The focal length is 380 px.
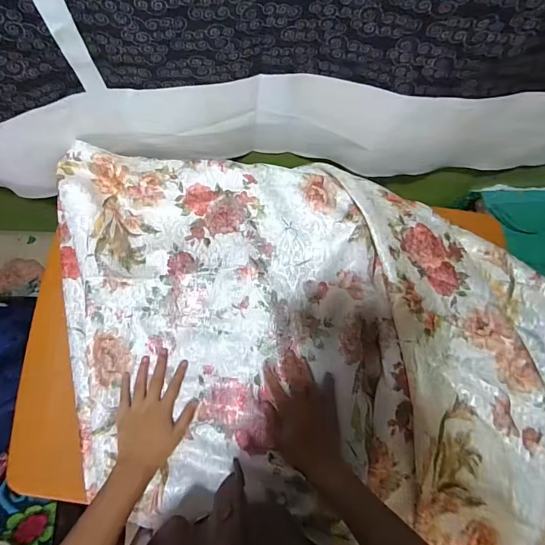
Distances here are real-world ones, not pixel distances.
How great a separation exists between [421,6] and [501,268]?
0.411m

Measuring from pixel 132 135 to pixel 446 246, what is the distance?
54.8cm

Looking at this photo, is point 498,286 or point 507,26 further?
point 498,286

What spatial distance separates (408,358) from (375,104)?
1.276ft

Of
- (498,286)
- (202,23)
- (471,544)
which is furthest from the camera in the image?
(498,286)

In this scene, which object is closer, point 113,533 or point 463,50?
point 113,533

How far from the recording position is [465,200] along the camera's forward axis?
0.959 meters

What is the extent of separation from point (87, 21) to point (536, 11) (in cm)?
47.7

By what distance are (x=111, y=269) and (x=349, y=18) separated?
17.92 inches

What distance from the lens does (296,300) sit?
613mm

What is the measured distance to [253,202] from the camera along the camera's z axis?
610mm

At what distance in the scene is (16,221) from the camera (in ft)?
3.864

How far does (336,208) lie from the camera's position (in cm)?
63.2

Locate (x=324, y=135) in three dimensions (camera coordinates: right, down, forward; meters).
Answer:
(0.090, -0.247, 0.684)

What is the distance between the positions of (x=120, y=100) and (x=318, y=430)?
1.941ft

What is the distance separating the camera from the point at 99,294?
54.3cm

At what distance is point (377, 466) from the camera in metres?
0.543

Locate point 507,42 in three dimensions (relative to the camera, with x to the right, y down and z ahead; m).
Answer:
(0.267, -0.266, 0.458)

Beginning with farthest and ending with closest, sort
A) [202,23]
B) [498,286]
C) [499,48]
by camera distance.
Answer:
1. [498,286]
2. [499,48]
3. [202,23]

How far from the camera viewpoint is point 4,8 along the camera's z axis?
34.6 cm

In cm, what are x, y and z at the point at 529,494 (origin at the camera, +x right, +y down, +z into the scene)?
(33.9, 29.4, 58.3)

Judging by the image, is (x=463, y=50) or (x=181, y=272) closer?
(x=463, y=50)

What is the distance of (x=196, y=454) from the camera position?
539 millimetres
